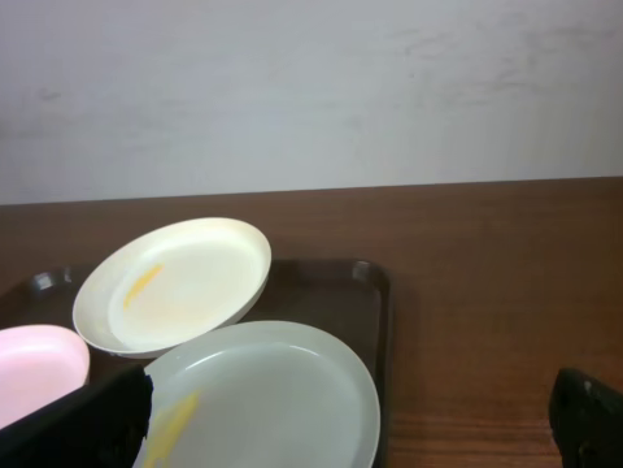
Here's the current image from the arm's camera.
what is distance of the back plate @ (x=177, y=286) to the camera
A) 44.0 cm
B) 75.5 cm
A
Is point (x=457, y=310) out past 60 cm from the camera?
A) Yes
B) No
B
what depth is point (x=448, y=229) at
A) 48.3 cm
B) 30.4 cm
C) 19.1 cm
A
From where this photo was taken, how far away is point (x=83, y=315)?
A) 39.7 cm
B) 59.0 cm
A
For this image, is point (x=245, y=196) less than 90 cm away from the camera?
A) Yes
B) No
A
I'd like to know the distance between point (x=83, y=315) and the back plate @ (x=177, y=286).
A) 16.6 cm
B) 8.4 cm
B
